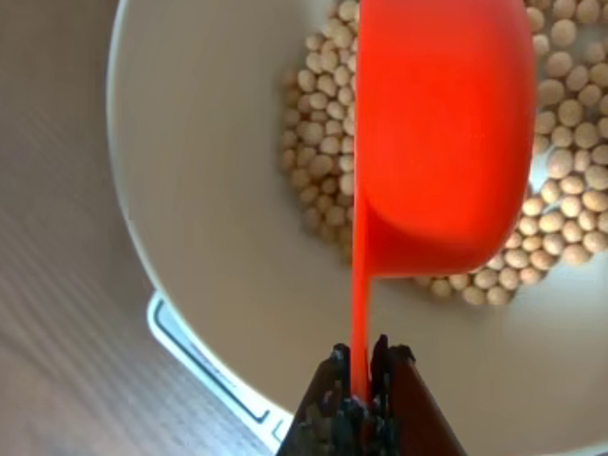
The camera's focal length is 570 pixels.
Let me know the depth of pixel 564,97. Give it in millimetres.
162 millimetres
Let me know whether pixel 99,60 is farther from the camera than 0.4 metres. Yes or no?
no
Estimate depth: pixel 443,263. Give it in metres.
0.097 metres
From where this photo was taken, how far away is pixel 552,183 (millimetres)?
164 millimetres
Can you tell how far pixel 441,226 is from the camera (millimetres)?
93 millimetres
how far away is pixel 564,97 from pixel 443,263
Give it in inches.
3.8 inches
